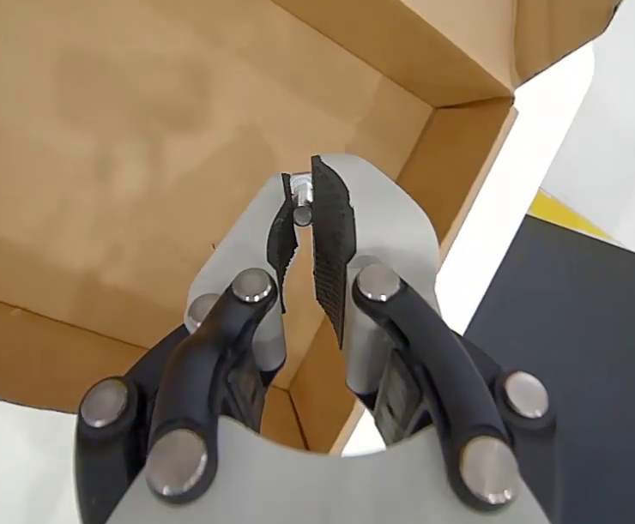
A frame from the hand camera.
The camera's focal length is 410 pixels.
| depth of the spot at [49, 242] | 21.5 cm |
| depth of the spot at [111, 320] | 23.6 cm |
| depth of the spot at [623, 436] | 68.1 cm |
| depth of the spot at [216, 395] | 7.4 cm |
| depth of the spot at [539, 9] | 19.1 cm |
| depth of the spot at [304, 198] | 12.6 cm |
